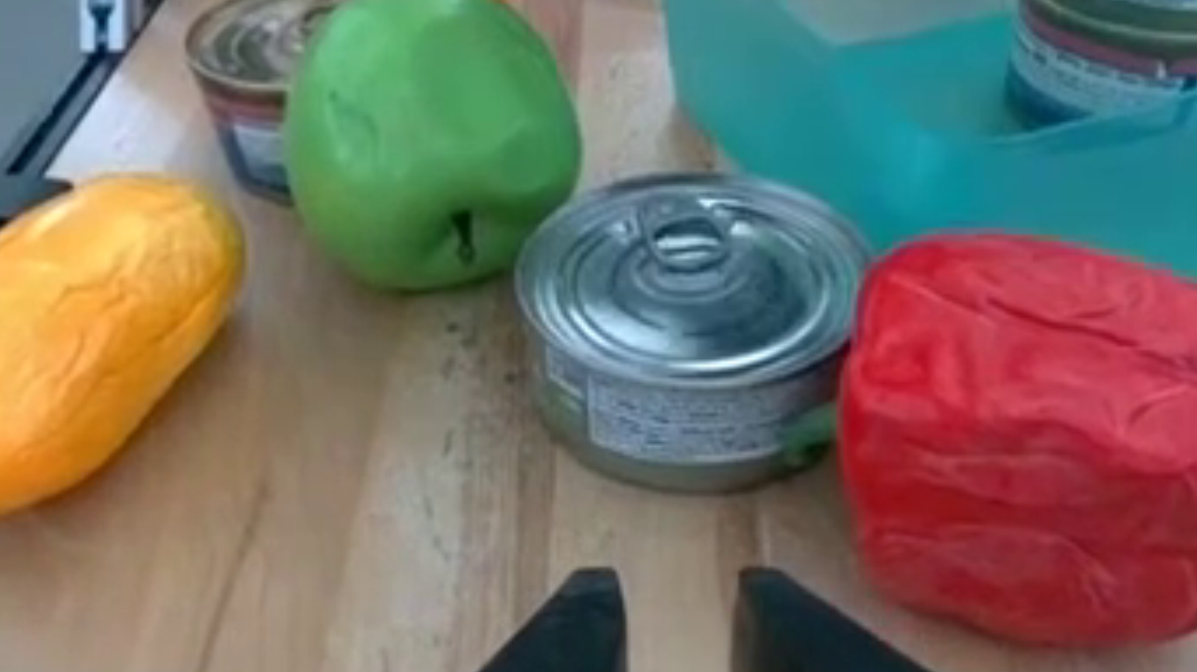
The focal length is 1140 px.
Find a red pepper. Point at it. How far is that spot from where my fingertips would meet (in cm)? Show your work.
Where the fingertips would meet: pixel (673, 614), depth ~ 10.9 cm
Red pepper: pixel (1055, 435), depth ~ 18.9 cm
Ahead = object depth - fingertip depth = 18.9 - 10.9 = 8.0 cm
Right of the fingertips ~ 7.2 cm
Down from the fingertips ~ -1.6 cm
Distance = sqrt(ahead**2 + right**2 + down**2) = sqrt(8.0**2 + 7.2**2 + (-1.6)**2) = 10.9 cm
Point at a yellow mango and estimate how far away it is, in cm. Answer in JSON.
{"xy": [64, 341], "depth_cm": 25.0}
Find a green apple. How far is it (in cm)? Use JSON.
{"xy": [428, 131], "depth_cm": 27.5}
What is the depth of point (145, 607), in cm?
24.7
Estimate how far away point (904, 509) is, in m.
0.21
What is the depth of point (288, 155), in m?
0.29
